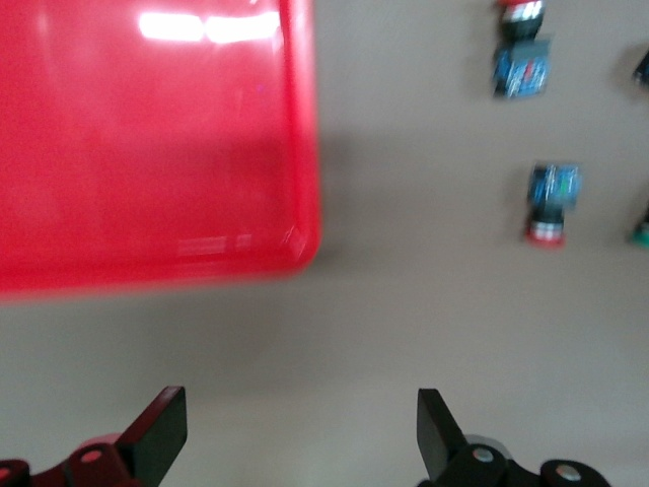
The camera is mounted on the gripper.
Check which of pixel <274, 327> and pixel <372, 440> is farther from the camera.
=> Pixel <372, 440>, it's more distant.
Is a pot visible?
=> Nope
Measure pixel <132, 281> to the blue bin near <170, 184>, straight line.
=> I don't see any blue bin in this image.
